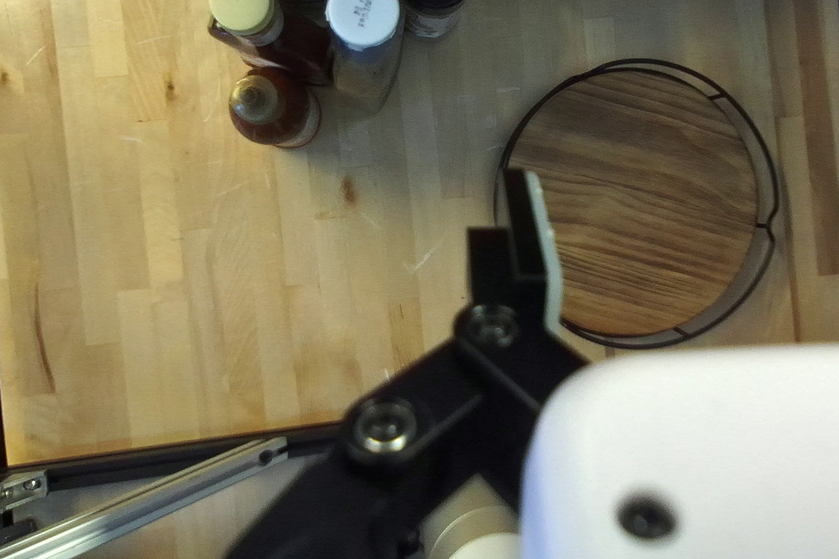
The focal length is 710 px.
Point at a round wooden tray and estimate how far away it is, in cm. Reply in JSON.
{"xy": [630, 142], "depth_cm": 60.7}
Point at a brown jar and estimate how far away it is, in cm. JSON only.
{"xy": [275, 114], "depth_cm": 46.5}
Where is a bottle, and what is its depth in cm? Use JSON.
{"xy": [284, 44], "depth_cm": 45.4}
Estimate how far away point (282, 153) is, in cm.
61.0
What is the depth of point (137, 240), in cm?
60.0
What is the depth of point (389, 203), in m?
0.617
